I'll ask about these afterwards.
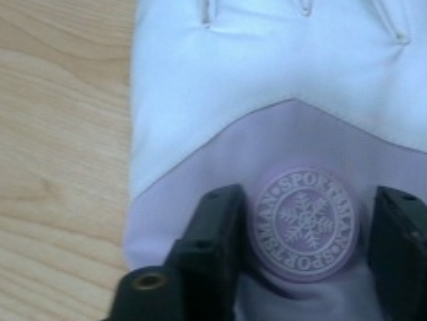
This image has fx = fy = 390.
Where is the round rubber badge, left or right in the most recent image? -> Right.
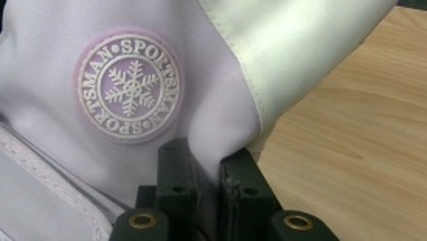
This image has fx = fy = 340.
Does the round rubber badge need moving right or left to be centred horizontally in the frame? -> Right.
